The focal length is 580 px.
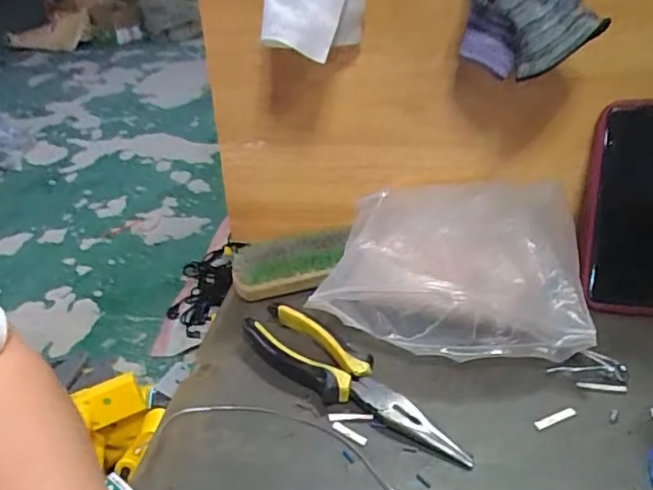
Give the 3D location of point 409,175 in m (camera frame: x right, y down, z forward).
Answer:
(0.078, -0.064, 0.543)

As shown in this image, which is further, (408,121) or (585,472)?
(408,121)

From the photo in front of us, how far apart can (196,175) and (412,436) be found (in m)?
2.64

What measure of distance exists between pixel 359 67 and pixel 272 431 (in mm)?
307

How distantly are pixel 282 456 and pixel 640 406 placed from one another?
0.829 ft

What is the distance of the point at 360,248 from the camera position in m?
0.47

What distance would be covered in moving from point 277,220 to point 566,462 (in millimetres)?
336

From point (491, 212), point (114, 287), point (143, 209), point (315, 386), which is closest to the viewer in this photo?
point (315, 386)

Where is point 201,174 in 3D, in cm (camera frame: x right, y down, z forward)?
(-60.9, -34.4, 281.0)

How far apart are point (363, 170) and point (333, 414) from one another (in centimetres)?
24.2

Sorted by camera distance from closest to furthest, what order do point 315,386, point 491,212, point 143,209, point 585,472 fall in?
point 585,472, point 315,386, point 491,212, point 143,209

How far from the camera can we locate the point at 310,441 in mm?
387

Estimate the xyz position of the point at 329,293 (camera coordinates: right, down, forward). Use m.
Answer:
(0.002, 0.037, 0.444)

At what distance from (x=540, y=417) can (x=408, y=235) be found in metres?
0.17

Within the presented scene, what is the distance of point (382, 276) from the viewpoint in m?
0.44

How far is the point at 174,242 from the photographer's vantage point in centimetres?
224.5

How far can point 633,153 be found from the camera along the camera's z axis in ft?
1.62

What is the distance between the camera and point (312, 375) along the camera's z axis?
41.8 cm

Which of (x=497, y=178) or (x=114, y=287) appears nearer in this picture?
(x=497, y=178)

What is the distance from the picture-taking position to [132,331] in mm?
1739

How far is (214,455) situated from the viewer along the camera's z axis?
14.86 inches

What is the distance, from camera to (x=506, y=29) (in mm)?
449

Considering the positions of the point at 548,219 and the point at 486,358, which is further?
the point at 548,219
